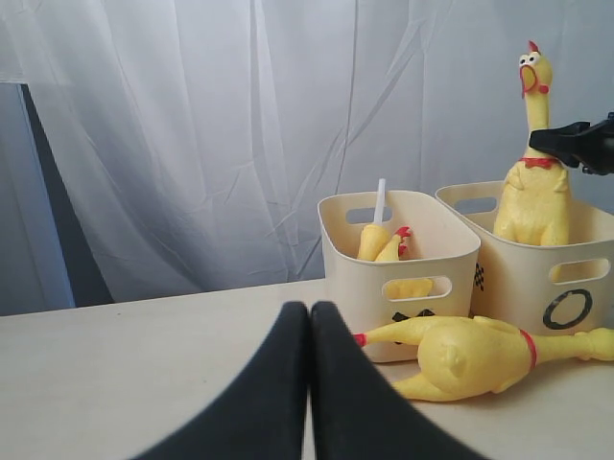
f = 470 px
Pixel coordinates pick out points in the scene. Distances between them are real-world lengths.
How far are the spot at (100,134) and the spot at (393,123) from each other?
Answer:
They're about 53.4 cm apart.
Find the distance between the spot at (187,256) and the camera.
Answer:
Roughly 98.1 cm.
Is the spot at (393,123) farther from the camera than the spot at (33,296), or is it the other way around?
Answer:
The spot at (33,296).
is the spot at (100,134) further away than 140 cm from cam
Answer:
no
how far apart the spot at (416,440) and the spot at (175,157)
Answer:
Approximately 84.1 cm.
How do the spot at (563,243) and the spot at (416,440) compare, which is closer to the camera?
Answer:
The spot at (416,440), I think.
